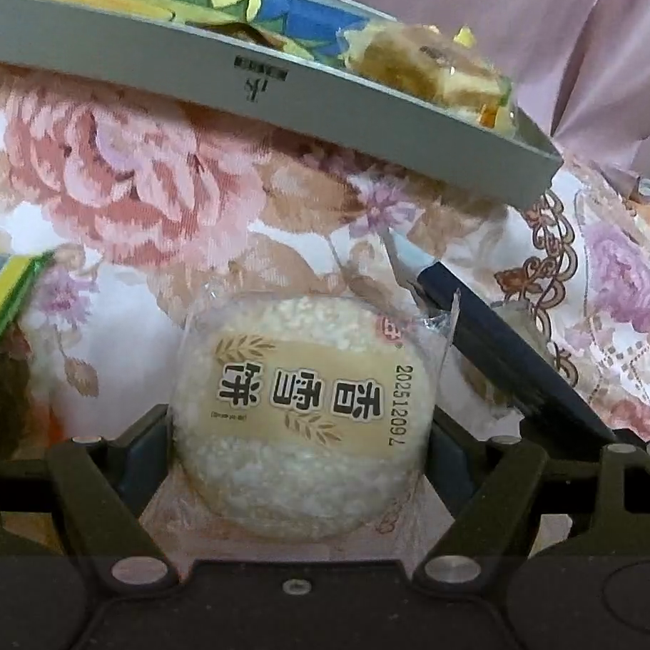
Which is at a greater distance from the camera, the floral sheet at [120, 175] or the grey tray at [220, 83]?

the floral sheet

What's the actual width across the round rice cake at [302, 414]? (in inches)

2.7in

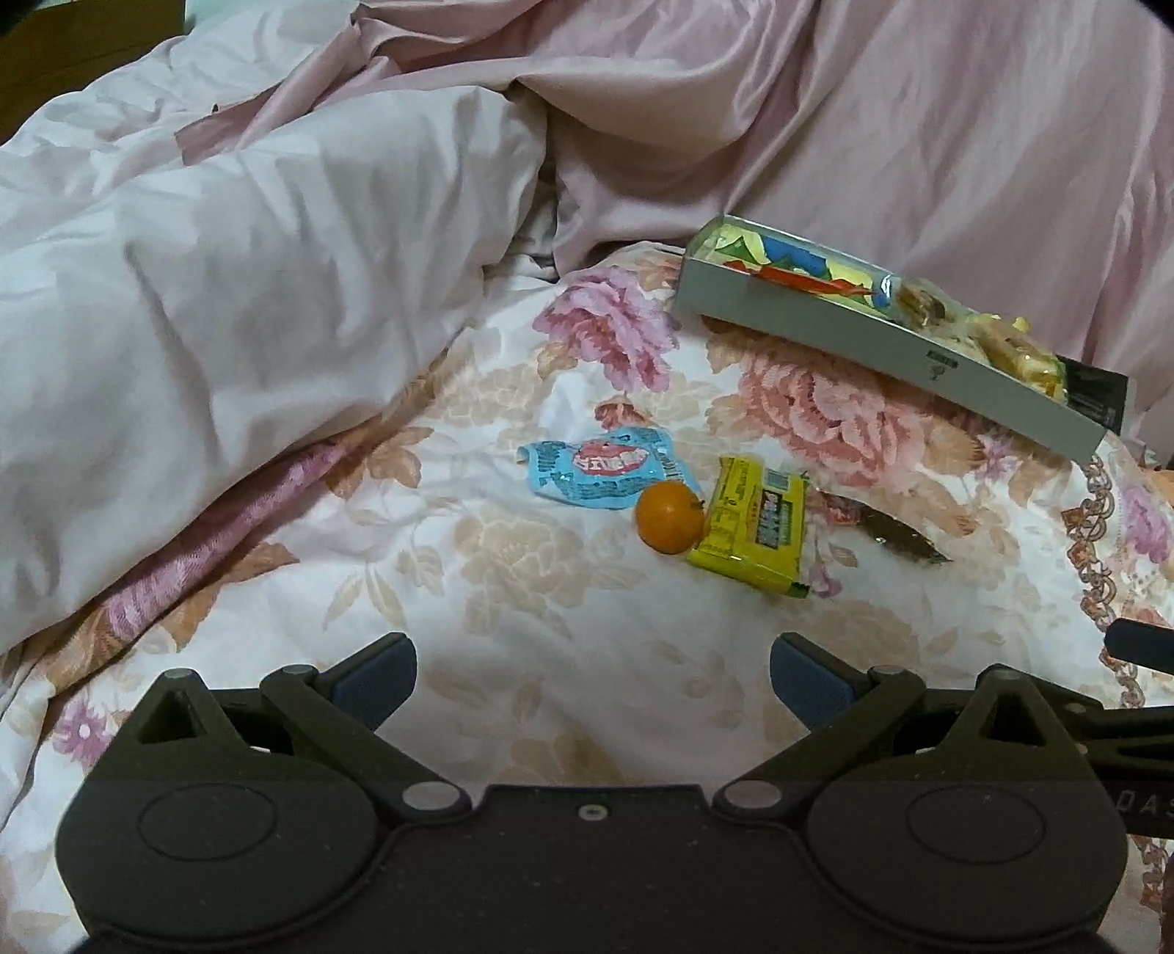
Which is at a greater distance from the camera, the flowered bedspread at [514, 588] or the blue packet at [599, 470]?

the blue packet

